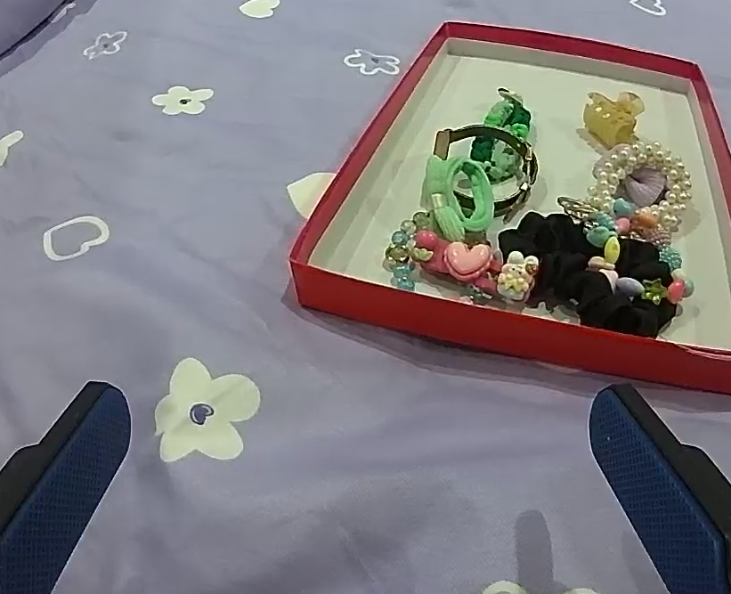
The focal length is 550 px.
What is the depth value of the shallow red tray located at (527, 348)? A rough figure will do. Say it as you would aloud.
eight inches
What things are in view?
A red-sided box lid, scrunchies, beaded bands, a yellow hair clip, a watch-like band, patterned fabric and two gripper fingers.
Estimate the distance that separates the shallow red tray located at (527, 348) and the point at (576, 156). A rough figure will do. Say it as you would aloud.
six inches
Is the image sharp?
It is slightly soft and grainy, but the objects are still clear enough to make out.
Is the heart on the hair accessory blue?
No, it's pink.
Which is closer to where the photo was taken from, the point at (219, 362) or the point at (32, 47)?
the point at (219, 362)
the point at (576, 156) or the black scrunchie located at (567, 275) nearer to camera
the black scrunchie located at (567, 275)
